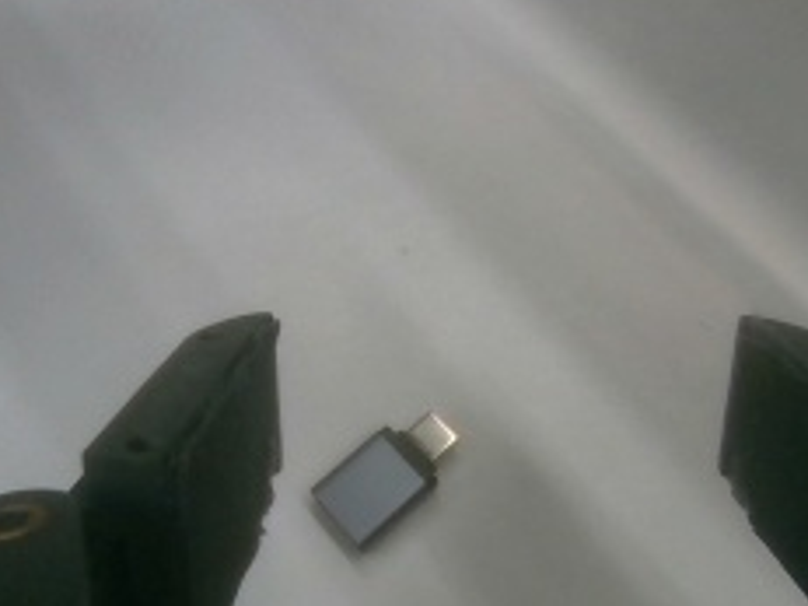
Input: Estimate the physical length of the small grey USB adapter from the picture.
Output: ~2.7 centimetres.
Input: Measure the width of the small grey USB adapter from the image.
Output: ~1.3 centimetres.
